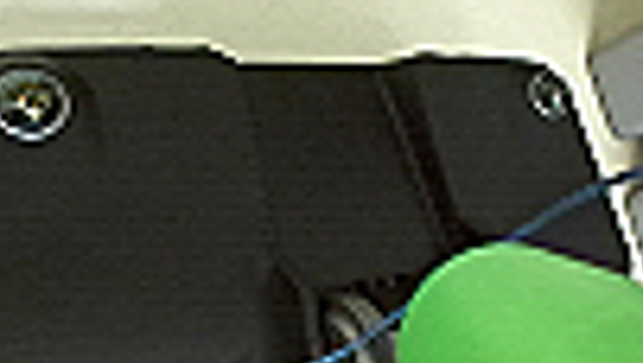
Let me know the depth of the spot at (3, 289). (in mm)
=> 391 millimetres.
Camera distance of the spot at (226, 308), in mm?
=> 429 millimetres.
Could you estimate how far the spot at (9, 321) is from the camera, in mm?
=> 386 millimetres.
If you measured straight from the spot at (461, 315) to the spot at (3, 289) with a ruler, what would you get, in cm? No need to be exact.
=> 34 centimetres.
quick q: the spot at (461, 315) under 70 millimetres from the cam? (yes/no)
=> No.
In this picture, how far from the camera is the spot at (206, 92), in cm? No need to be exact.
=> 49 centimetres.
